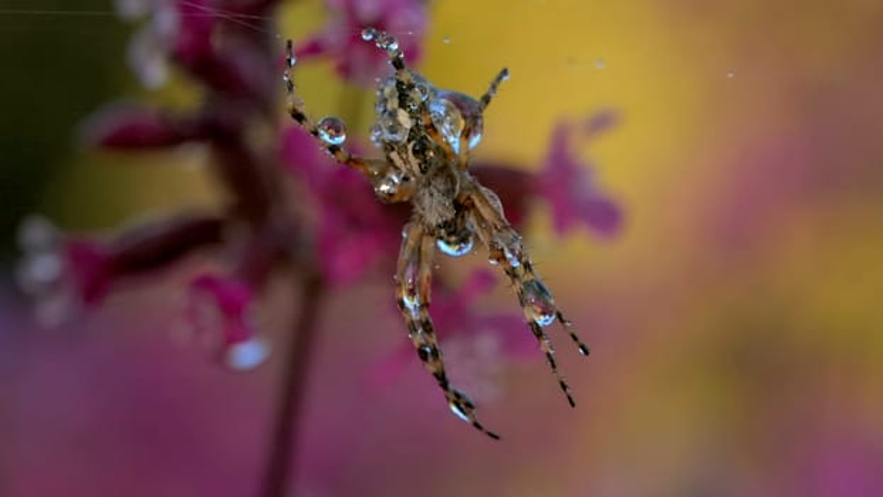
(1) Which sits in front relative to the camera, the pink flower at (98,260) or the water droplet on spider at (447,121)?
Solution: water droplet on spider
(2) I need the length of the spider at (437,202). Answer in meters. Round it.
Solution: 0.02
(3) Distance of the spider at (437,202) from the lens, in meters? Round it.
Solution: 0.08
